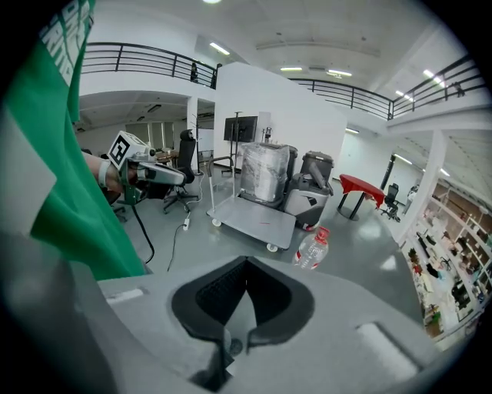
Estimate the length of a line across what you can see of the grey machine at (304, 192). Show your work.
Actual size ≈ 52.6 cm
Edges: (289, 184), (325, 204)
Size in pixels = sqrt((325 - 289)^2 + (204 - 184)^2) = 41 px
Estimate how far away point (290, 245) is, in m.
1.307
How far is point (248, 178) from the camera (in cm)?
179.2
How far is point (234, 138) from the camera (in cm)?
305.9
